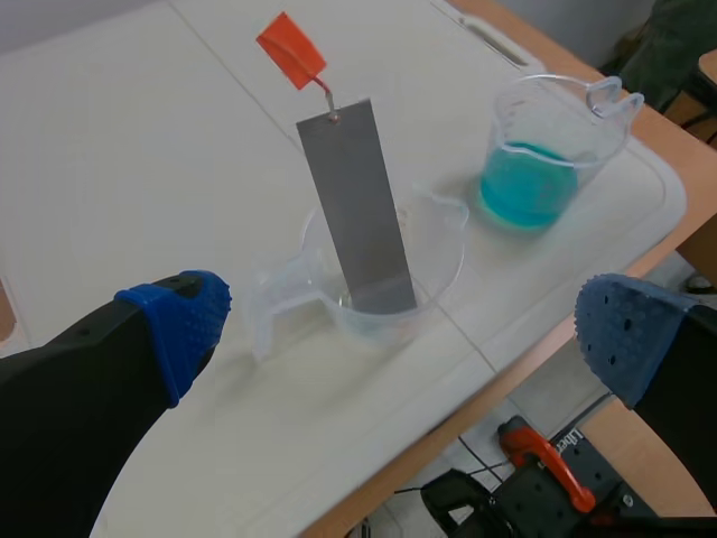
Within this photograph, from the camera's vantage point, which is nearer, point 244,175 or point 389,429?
point 389,429

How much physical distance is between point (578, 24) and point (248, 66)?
117.4 centimetres

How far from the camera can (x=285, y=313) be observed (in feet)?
1.067

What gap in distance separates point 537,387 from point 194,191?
3.466ft

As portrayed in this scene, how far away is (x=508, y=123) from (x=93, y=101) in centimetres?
39.2

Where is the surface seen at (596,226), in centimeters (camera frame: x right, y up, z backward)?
(20.2, 4.4, -37.7)

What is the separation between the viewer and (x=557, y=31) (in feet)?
3.962

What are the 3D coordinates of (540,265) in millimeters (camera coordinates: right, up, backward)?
(145, 10, -356)

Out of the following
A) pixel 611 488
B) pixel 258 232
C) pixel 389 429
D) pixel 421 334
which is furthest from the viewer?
pixel 611 488

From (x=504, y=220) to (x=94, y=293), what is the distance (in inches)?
12.80

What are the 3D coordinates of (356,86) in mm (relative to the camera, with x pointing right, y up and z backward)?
(-5, 198, -455)

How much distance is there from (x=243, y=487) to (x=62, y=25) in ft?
1.998

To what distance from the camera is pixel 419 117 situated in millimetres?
437

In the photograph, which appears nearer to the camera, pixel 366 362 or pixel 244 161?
pixel 366 362

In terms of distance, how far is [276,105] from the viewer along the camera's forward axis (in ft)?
1.430

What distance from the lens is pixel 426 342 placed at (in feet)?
1.048

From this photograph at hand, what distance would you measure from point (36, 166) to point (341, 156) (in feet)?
0.986

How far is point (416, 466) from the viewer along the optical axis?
29.3cm

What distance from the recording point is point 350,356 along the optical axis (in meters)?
0.311

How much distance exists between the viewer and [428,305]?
0.325 m

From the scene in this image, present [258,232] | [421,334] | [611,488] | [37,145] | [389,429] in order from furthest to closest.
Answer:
1. [611,488]
2. [37,145]
3. [258,232]
4. [421,334]
5. [389,429]

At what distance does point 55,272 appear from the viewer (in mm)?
331

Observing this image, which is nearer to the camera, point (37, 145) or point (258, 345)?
point (258, 345)
